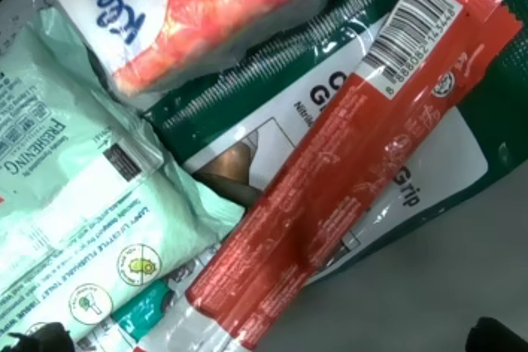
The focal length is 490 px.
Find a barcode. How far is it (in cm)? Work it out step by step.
Pixel: (425, 12)
Edge pixels: (386, 21), (430, 50)
Apparent size = sqrt((430 - 386)**2 + (50 - 21)**2) = 53 px
Real size ~ 1.4 cm
Distance from the camera = focal length * real size / apparent size = 490 * 1.4 / 53 = 12.9 cm
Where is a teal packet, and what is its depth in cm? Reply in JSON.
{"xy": [233, 120], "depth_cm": 14.7}
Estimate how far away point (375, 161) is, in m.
0.137
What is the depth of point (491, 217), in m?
0.167
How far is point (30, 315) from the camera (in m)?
0.147
